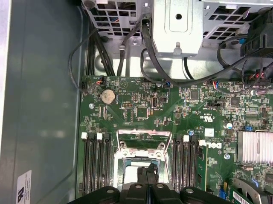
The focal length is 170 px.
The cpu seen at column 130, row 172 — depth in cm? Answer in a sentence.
I'd say 23.0 cm.
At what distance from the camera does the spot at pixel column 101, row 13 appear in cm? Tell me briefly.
Maybe 19.6 cm.
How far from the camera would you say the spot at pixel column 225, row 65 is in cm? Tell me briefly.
Maybe 23.0 cm.
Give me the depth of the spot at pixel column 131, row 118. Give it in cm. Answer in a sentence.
That's 24.2 cm.
